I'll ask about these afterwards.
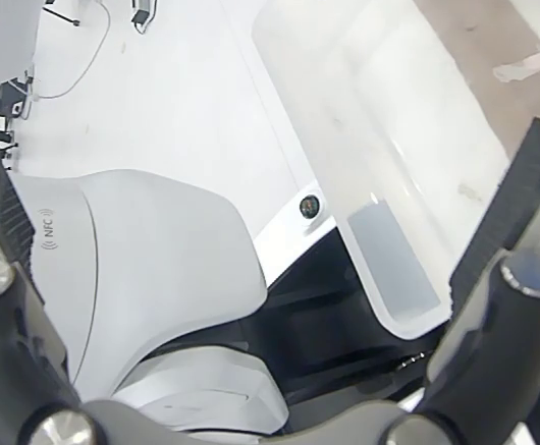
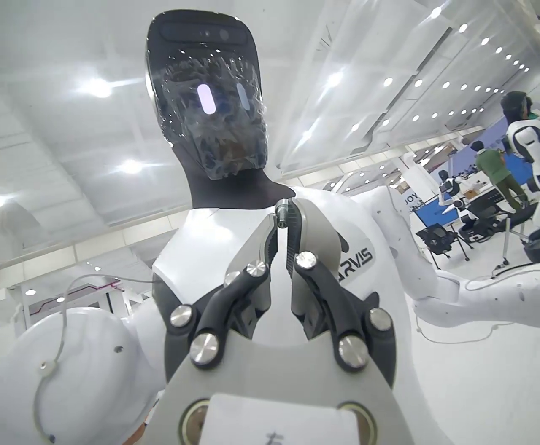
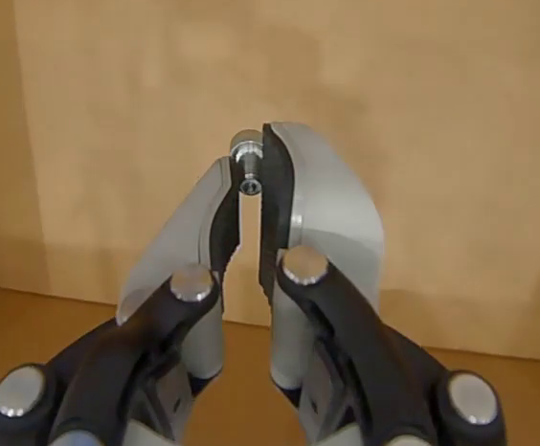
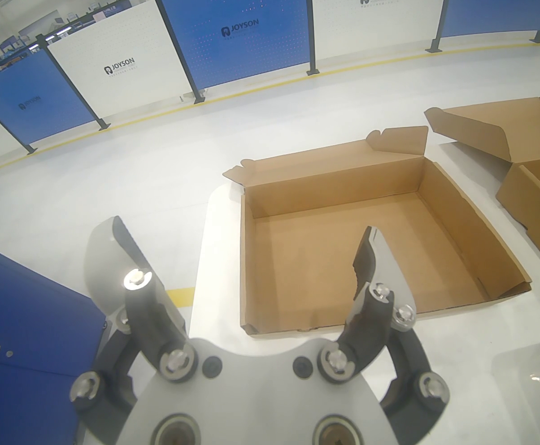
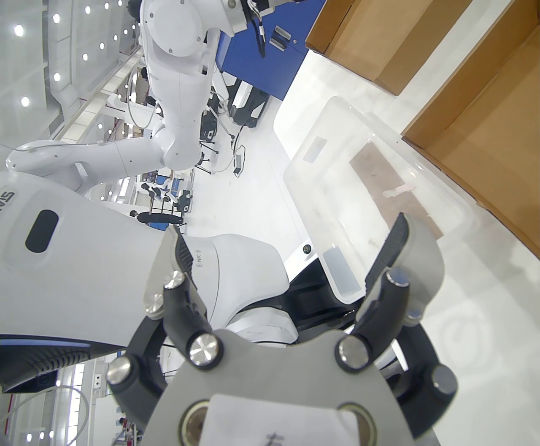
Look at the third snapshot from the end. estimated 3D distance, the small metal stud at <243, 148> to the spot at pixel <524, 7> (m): 0.1
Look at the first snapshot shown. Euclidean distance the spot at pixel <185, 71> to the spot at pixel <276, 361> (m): 1.5
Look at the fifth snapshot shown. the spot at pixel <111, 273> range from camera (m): 0.3
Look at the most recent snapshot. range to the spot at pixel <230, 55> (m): 1.2
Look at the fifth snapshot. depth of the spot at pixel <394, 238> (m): 0.1
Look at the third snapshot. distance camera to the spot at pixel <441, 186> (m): 0.2
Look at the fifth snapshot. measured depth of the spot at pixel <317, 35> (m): 0.5
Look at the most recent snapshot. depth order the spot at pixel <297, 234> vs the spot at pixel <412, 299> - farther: spot at pixel <297, 234>
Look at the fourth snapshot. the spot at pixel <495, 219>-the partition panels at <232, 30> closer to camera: spot at pixel <495, 219>
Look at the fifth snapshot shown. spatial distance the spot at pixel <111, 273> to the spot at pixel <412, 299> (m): 0.4
